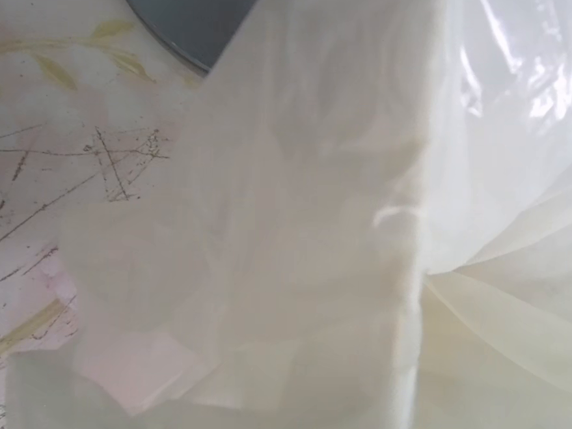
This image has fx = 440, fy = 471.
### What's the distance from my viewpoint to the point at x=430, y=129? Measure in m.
0.060 m

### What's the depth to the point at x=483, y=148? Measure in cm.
9.2 cm

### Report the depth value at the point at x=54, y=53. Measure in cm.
33.9 cm

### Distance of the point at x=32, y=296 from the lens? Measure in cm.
30.2 cm

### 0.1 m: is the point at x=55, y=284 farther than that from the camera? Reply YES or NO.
YES

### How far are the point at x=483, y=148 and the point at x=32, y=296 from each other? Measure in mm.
289 mm

